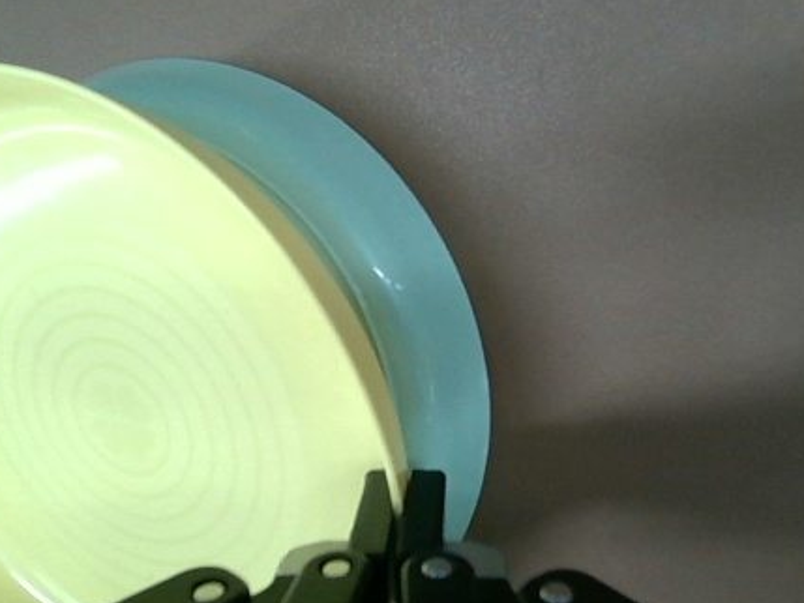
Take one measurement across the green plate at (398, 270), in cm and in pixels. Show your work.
Actual size: about 12.6 cm
Opposite edges: (188, 61), (490, 436)
Apparent size = sqrt((490 - 188)^2 + (436 - 61)^2) = 481 px
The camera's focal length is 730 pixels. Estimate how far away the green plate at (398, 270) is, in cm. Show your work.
Distance = focal length * actual size / apparent size = 730 * 12.6 / 481 = 19.1 cm
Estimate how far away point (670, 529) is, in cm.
17.3
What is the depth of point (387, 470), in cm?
14.3
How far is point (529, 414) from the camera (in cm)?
18.0
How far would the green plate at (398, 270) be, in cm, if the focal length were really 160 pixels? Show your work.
Distance = focal length * actual size / apparent size = 160 * 12.6 / 481 = 4.2 cm
